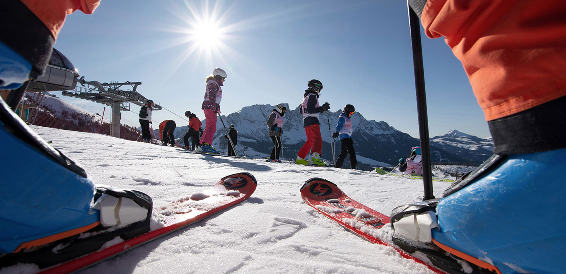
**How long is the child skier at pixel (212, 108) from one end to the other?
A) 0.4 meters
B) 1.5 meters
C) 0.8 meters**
B

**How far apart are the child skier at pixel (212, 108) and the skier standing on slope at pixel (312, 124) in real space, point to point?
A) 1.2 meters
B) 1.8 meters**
B

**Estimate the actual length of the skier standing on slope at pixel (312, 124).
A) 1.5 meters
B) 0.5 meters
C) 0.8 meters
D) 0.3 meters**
A

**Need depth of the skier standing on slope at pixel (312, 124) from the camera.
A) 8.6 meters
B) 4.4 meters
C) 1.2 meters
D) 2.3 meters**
B

